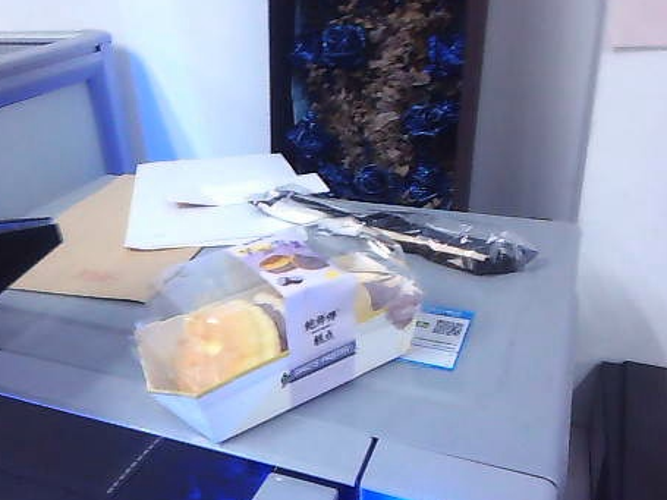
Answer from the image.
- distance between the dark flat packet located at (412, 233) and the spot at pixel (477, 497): 241 mm
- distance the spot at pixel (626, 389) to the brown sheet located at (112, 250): 483 mm
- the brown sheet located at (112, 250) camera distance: 495 mm
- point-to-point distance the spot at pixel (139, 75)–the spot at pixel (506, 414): 769 mm
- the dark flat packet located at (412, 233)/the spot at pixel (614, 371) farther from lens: the spot at pixel (614, 371)
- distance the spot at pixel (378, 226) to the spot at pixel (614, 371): 325 mm
